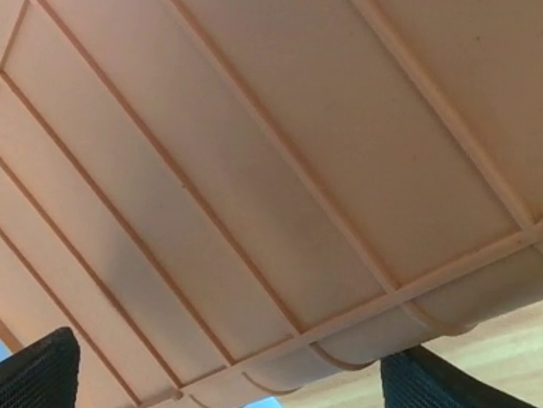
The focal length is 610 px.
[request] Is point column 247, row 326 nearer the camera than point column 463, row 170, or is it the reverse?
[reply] point column 463, row 170
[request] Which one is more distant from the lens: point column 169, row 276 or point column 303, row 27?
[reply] point column 169, row 276
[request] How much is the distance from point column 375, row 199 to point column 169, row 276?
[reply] 5.9 cm
